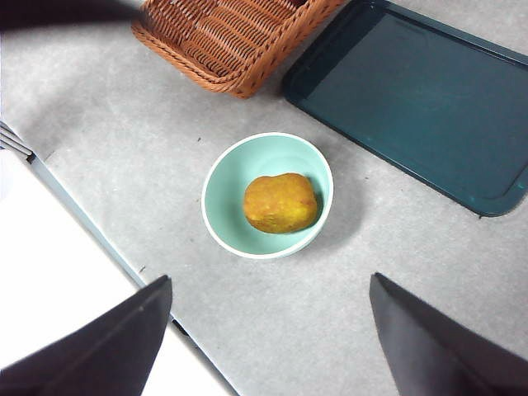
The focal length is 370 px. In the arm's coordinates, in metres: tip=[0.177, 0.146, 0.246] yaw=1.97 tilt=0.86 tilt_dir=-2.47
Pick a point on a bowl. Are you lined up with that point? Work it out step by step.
Bowl: at (265, 154)
Where the gripper would land, going straight down: (344, 342)
Gap right in the image ≈ -0.062 m
Gap up in the image ≈ 0.170 m
Image right, in the arm's axes = (cos(yaw), sin(yaw)) = (cos(1.97), sin(1.97)) = (-0.389, 0.921)
Image up, in the arm's axes = (-sin(yaw), cos(yaw)) = (-0.921, -0.389)
Move = gap right × image right + gap up × image up = -0.062 × (-0.389, 0.921) + 0.170 × (-0.921, -0.389) = (-0.132, -0.123) m
Goal = tip + move = (0.177, 0.146) + (-0.132, -0.123) = (0.045, 0.023) m
Distance to move = √((-0.132)² + (-0.123)²) = 0.180 m
Lined up (within 0.02 m)? 0.180 ≥ 0.02, so no
